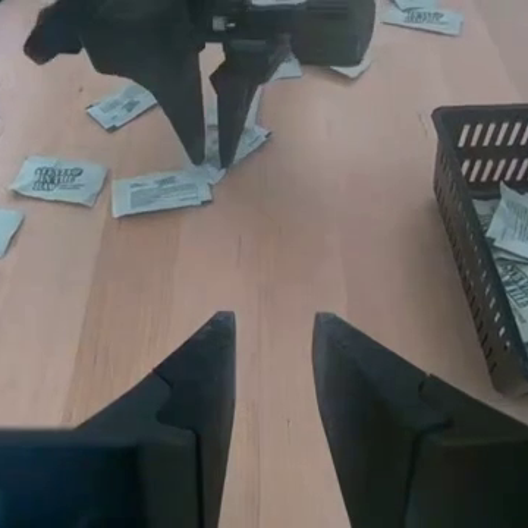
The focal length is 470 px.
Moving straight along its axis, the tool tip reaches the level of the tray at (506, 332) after 2.8 inches.
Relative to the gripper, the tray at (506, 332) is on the right.
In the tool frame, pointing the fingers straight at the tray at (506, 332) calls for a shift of 4.0 inches right and 1.4 inches down.
